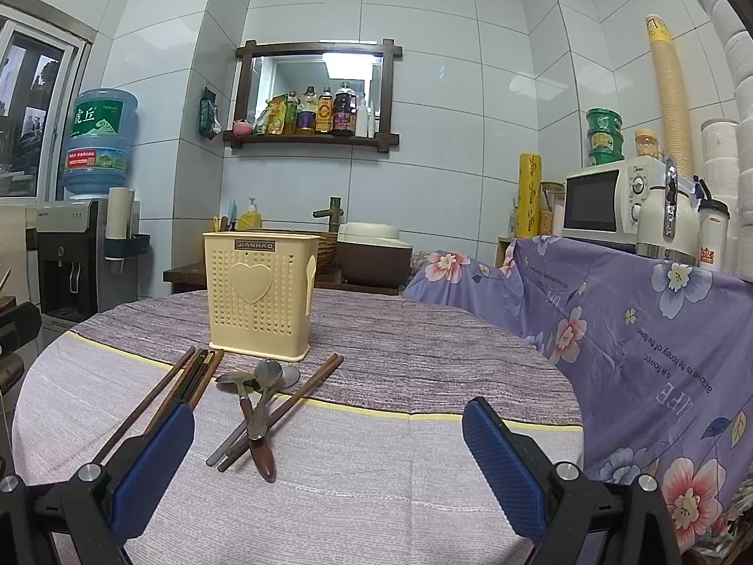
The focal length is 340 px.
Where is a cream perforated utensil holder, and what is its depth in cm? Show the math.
Pixel: (259, 298)
Edge pixels: (208, 291), (311, 298)
Size in the image = sqrt((311 - 208)^2 + (298 - 291)^2) = 103 px
True size ≈ 13.5 cm
Distance = focal length * true size / size in the image = 340 * 13.5 / 103 = 44.6 cm
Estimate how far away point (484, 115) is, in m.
1.242
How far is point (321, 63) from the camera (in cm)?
127.3
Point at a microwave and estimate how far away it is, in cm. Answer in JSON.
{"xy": [605, 199], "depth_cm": 70.0}
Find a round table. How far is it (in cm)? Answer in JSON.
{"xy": [382, 527], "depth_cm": 17.0}
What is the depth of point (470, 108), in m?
1.244
